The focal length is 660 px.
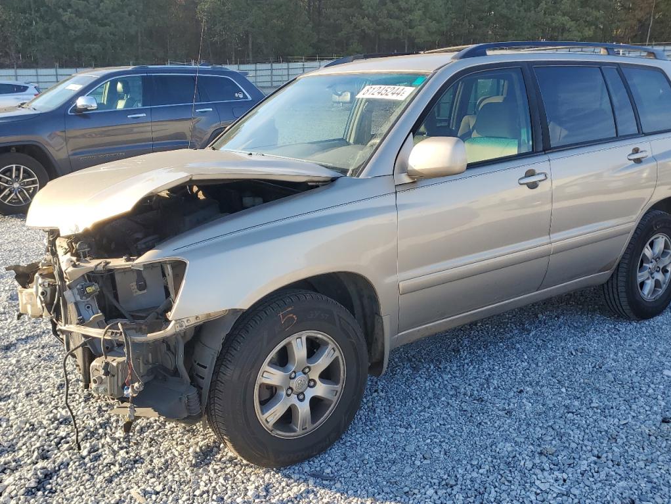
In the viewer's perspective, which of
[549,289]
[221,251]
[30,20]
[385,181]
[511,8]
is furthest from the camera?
[511,8]

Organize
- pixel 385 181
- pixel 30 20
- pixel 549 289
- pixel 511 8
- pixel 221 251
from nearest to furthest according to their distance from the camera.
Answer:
pixel 221 251 < pixel 385 181 < pixel 549 289 < pixel 30 20 < pixel 511 8

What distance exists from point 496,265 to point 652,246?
5.72ft

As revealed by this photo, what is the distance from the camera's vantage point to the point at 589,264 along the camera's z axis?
4474mm

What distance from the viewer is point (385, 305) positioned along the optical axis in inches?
134

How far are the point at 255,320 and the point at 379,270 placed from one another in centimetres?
74

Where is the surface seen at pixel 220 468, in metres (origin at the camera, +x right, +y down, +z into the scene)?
(-0.55, 1.05, 3.16)

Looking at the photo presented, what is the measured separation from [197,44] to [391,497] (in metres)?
66.3

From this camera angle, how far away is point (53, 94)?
961cm

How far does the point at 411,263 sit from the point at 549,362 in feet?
4.77

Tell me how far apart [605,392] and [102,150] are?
7522 millimetres

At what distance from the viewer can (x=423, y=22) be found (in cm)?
6619

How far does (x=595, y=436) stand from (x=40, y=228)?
9.92 ft

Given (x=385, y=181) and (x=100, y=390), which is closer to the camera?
(x=100, y=390)

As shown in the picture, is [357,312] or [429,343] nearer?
[357,312]

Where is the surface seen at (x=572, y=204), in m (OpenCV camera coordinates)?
(1.51, -0.30, 4.18)

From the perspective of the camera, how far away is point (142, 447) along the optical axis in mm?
3348

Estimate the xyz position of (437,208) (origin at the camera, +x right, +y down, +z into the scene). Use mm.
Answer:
(545, -231, 3508)

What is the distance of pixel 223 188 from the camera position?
364 cm

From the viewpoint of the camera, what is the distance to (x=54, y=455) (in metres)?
3.28

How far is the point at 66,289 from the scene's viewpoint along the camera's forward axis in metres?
3.04

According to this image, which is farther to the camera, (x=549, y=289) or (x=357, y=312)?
(x=549, y=289)

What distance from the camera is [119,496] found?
2956 millimetres
